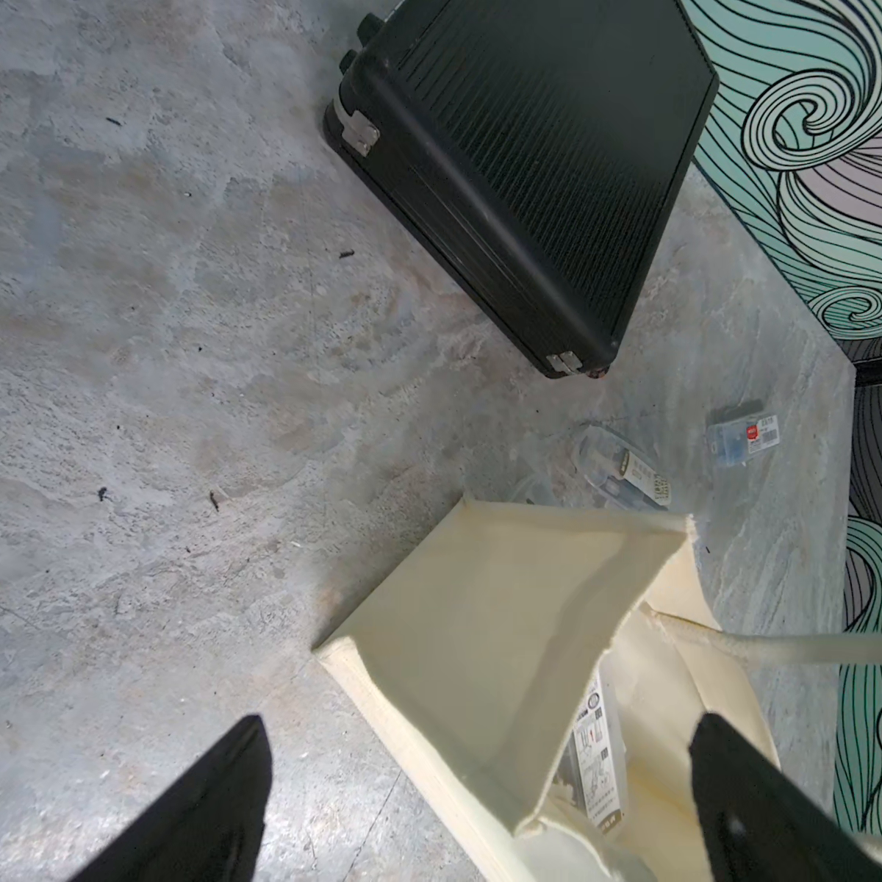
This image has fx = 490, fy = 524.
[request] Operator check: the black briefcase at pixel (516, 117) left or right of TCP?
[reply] right
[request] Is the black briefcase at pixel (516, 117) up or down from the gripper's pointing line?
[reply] up
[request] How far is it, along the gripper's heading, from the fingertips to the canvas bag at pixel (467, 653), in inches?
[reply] 3.3 in
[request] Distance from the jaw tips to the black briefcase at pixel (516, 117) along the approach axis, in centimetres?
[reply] 26.8 cm
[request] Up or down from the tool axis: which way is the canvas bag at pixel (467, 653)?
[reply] down
